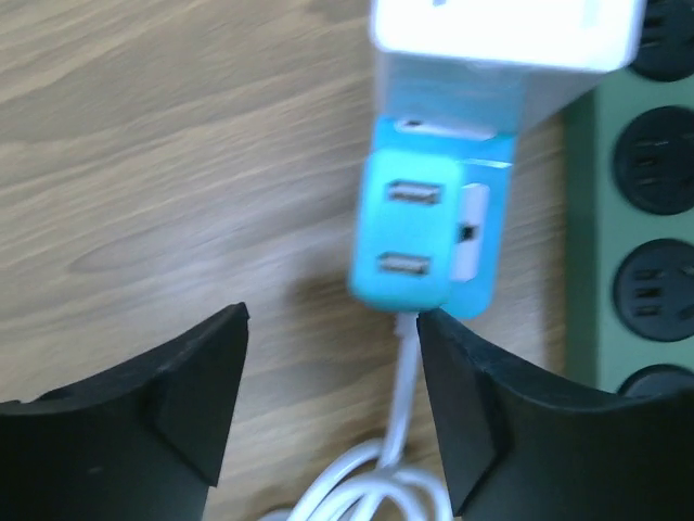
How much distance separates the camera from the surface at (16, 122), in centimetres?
18.8 centimetres
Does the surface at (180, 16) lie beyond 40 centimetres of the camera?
no
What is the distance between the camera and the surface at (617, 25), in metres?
0.087 metres
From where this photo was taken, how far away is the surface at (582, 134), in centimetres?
15.4 centimetres
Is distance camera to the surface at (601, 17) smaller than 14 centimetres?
yes
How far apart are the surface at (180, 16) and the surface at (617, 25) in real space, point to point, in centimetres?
16.7 centimetres
